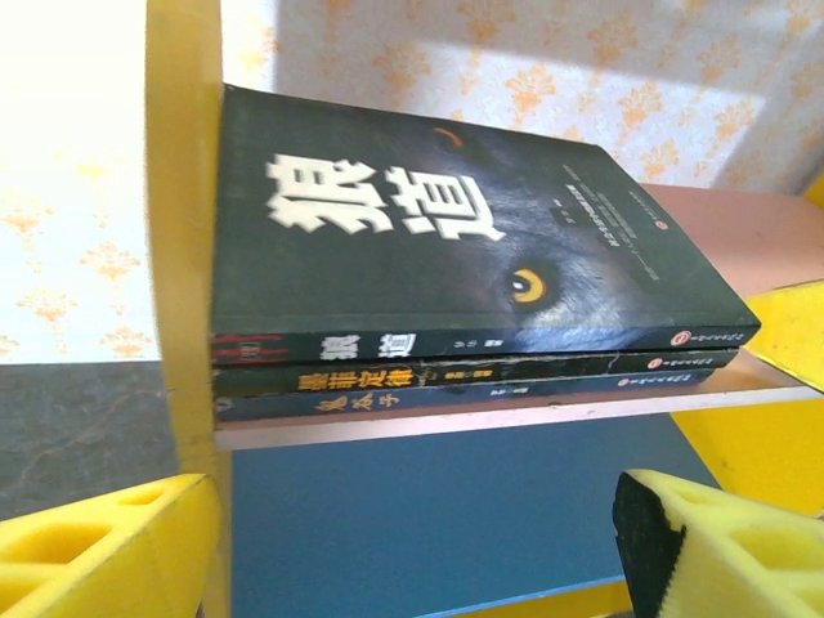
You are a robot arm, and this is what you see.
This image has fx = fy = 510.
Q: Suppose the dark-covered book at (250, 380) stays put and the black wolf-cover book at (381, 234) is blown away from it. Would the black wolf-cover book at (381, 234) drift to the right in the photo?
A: yes
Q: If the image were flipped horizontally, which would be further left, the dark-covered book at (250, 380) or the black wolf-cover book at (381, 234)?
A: the black wolf-cover book
